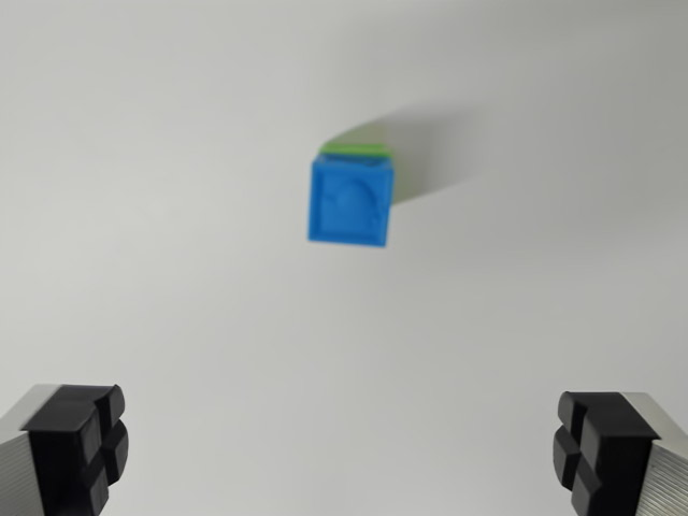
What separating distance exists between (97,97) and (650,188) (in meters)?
0.462

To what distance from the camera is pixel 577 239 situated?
1.550ft

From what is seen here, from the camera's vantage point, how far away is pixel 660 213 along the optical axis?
0.465 m

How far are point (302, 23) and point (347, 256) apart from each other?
0.192m

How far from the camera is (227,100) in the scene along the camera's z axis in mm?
443

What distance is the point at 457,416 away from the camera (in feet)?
1.718

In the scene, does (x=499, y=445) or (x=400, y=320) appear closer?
(x=400, y=320)

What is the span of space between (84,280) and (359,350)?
0.255 meters

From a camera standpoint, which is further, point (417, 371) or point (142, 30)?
point (417, 371)

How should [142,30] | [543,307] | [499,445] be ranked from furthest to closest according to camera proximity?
[499,445], [543,307], [142,30]

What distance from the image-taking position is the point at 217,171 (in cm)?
46.0

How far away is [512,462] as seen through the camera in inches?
21.15

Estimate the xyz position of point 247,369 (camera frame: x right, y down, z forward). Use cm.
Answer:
(-9.8, 10.3, 51.2)

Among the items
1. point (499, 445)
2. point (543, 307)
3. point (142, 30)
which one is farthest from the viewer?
point (499, 445)

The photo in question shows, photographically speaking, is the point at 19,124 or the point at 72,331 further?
the point at 72,331

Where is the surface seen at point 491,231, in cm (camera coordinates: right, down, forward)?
(12.0, -2.4, 47.1)

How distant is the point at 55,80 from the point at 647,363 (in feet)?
1.865

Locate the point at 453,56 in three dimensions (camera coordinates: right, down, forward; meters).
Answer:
(0.079, -0.161, 0.432)

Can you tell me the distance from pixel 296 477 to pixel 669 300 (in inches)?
15.26

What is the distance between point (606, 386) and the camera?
20.18 inches

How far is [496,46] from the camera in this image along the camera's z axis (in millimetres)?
429

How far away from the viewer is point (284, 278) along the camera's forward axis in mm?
487

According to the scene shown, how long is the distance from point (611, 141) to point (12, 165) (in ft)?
1.634
